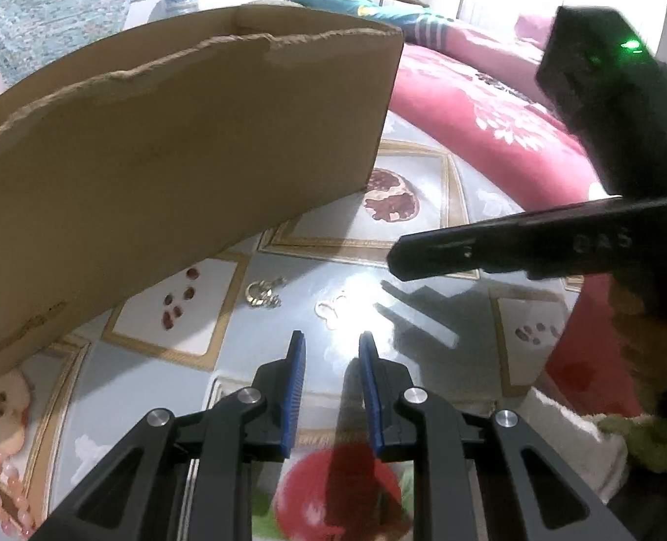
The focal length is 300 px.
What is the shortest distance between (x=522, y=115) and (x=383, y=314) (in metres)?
0.366

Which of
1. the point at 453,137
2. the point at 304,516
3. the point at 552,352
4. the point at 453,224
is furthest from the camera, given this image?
the point at 453,137

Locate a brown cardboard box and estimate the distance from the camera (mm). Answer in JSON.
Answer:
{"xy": [158, 160], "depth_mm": 97}

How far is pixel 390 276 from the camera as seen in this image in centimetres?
16.5

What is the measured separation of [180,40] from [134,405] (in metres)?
0.308

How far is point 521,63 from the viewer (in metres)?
0.422

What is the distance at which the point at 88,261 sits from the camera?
0.335 ft

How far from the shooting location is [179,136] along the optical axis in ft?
0.315

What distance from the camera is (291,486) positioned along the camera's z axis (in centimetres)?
9.5

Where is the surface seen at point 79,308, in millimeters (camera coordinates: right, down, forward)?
(-130, 20, 113)

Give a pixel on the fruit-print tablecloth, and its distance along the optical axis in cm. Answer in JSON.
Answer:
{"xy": [428, 210], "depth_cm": 20.3}

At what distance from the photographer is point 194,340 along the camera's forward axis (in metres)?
0.128

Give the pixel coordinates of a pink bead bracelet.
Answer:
(8, 492)

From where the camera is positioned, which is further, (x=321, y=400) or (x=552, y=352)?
(x=552, y=352)

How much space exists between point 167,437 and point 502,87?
62.6 cm

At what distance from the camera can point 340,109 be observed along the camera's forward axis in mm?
139

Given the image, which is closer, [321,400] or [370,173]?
[321,400]

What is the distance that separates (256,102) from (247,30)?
0.210 meters

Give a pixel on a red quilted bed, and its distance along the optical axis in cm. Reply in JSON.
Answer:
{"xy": [502, 102], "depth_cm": 32.8}

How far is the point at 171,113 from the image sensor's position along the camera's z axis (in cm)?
8.7

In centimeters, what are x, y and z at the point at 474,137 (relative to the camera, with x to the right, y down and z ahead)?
(14.7, -13.9, 26.7)
